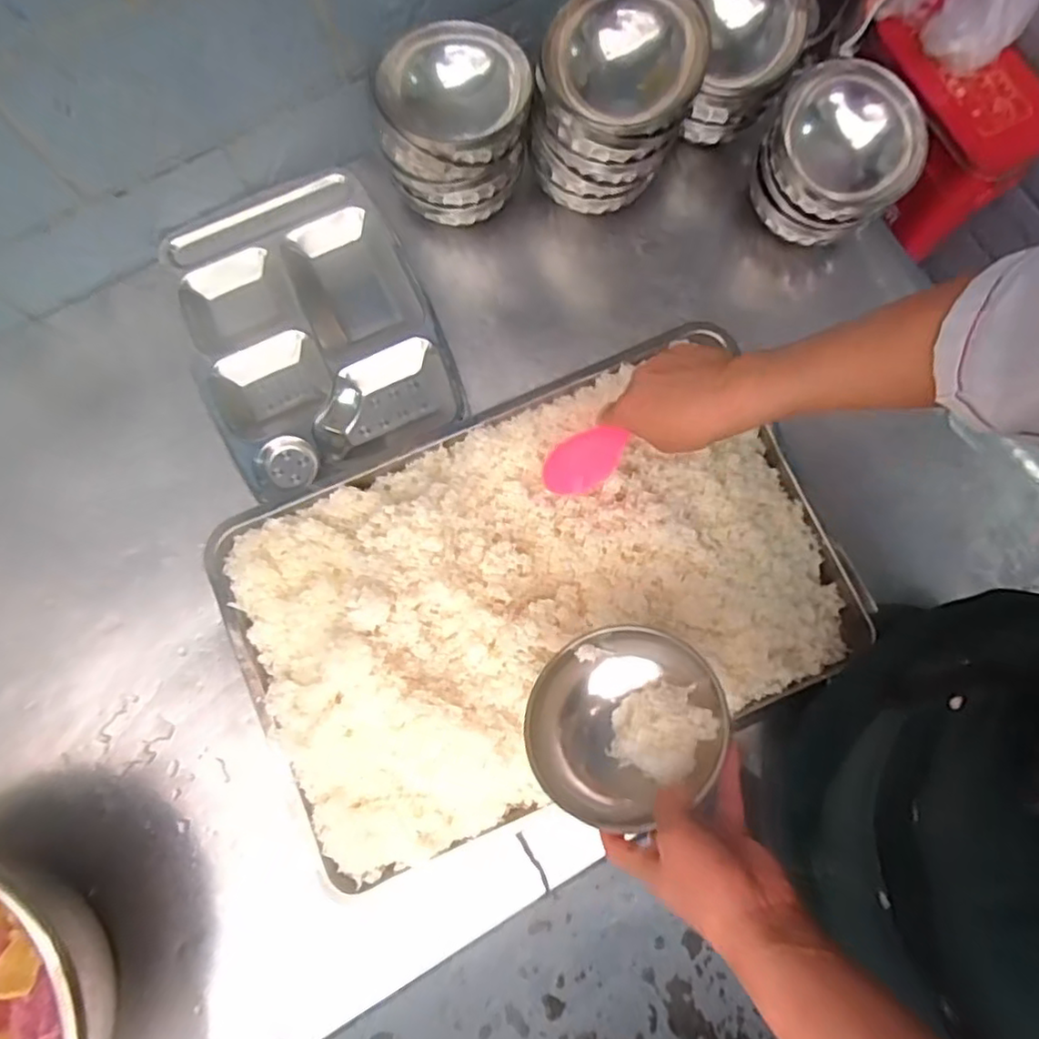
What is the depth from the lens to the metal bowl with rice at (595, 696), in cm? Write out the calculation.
Edge pixels: (624, 625), (624, 836)
Real size across the line of sight ≈ 16.3 cm
Size in pixels = 836 − 625 = 211 px
Focal length ≈ 650 px
Distance = focal length × real size / size in pixels = 650 × 16.3 / 211 = 50.2 cm
